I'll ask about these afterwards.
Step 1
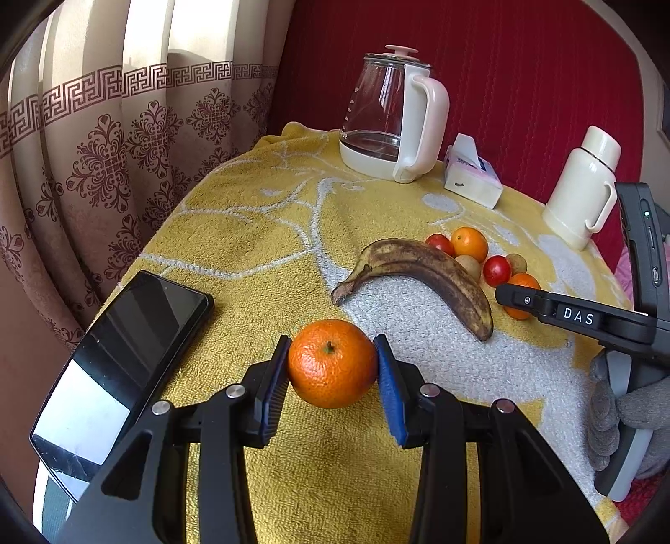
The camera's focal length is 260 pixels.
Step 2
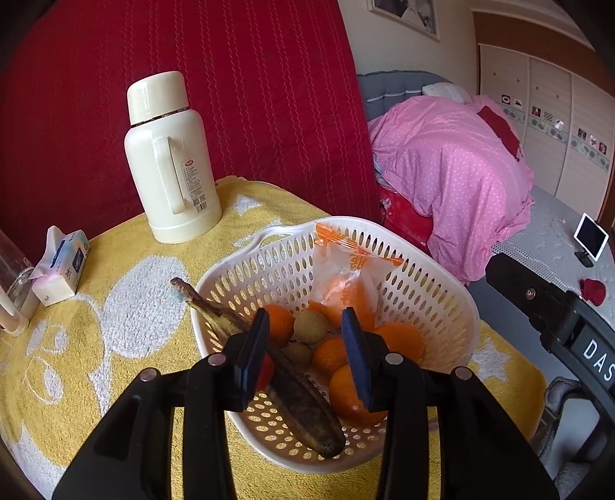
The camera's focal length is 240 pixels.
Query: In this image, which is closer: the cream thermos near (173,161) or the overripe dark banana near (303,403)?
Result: The overripe dark banana.
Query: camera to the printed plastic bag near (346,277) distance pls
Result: Roughly 0.172 metres.
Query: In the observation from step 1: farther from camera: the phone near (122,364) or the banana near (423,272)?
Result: The banana.
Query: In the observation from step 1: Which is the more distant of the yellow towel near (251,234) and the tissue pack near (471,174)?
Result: The tissue pack.
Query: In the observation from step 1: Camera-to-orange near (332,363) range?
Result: Roughly 0.093 metres.
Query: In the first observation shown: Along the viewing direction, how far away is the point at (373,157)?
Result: Roughly 0.331 metres.
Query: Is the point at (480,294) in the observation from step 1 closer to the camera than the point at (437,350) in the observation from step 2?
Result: No.
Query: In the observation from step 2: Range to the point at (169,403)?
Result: Roughly 0.059 metres.
